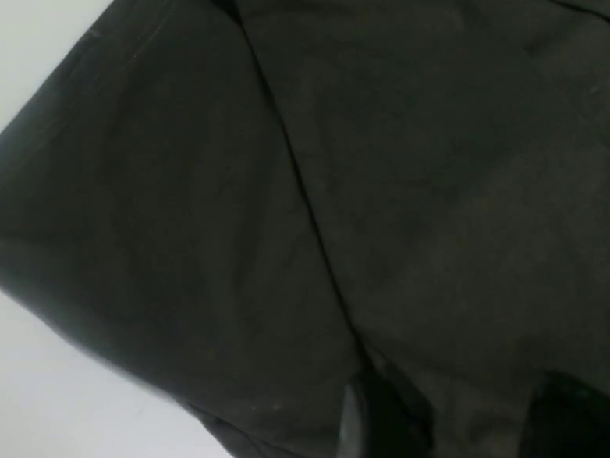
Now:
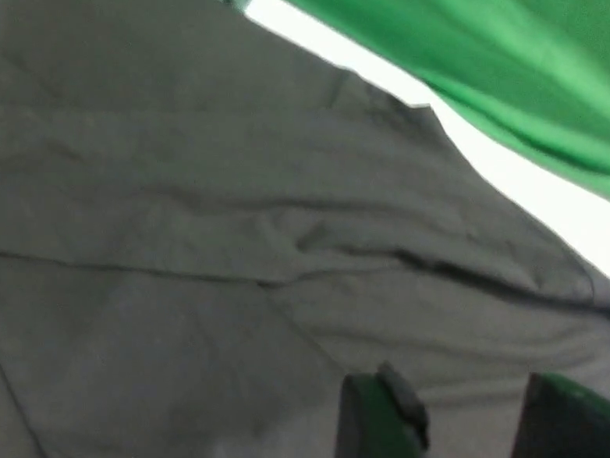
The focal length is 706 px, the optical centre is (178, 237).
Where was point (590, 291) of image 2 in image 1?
out of view
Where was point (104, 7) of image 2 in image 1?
out of view
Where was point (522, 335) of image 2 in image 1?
out of view
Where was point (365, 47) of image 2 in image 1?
out of view
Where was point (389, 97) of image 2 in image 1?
out of view
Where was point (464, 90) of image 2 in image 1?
out of view
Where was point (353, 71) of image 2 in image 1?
out of view
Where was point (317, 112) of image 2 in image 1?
out of view
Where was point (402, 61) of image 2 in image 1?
out of view
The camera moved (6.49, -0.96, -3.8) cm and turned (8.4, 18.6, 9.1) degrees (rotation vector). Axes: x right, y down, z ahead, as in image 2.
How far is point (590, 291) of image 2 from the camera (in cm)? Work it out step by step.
Same point in image 1: out of view, so can't triangulate
Depth ≈ 56.0 cm
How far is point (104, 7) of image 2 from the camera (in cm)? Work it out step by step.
Same point in image 1: out of view, so can't triangulate
Depth ≈ 57.8 cm
